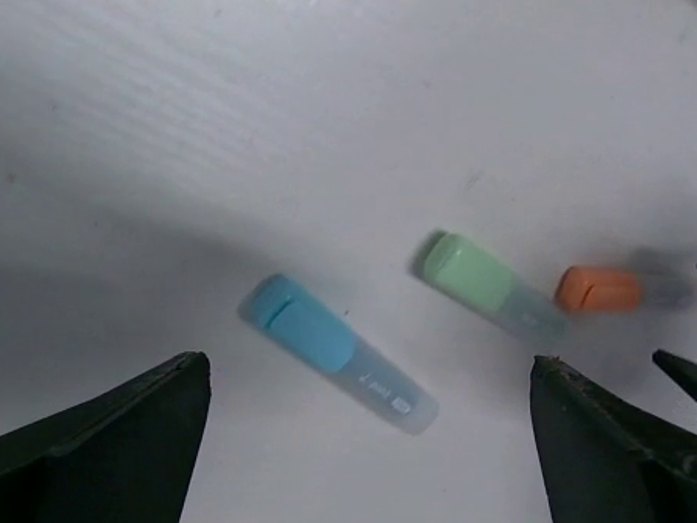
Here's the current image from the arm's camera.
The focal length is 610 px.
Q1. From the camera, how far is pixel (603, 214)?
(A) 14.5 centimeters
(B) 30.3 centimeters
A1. B

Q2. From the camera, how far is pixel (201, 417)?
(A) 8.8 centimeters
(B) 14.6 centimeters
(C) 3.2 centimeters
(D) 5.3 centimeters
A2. B

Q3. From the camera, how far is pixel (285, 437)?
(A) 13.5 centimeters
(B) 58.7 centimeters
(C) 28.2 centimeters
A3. C

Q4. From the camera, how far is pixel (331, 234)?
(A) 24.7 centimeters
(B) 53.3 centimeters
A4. A

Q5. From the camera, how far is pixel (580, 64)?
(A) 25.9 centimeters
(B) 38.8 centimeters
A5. A

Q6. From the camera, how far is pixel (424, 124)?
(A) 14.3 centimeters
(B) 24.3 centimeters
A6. B

